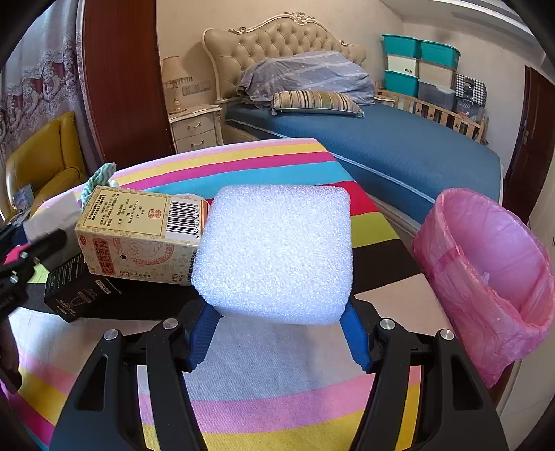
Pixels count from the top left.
(1) Compare the depth of pixel (269, 393) and pixel (253, 73); which is closer to the camera? Answer in a sentence.
Solution: Pixel (269, 393) is nearer.
(2) Compare the depth of pixel (167, 237) and pixel (399, 142); which is closer to the camera? Answer in a sentence.
Solution: Pixel (167, 237) is nearer.
(3) Compare the depth of pixel (335, 232) and pixel (308, 88); which is closer to the camera? Answer in a sentence.
Solution: Pixel (335, 232) is nearer.
(4) What is the depth value of pixel (183, 320), in centimeters? Round it. Tell me briefly.
Solution: 8 cm or so.
(5) In three-dimensional space, how far apart are pixel (269, 393) and pixel (399, 142), in centimeters? Round it. Tell me briefly.
Solution: roughly 101 cm
